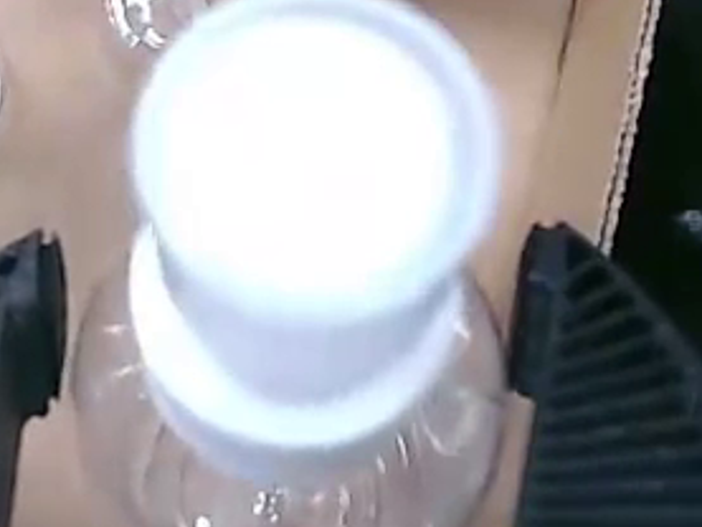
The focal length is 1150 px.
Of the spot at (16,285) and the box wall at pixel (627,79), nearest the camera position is the spot at (16,285).
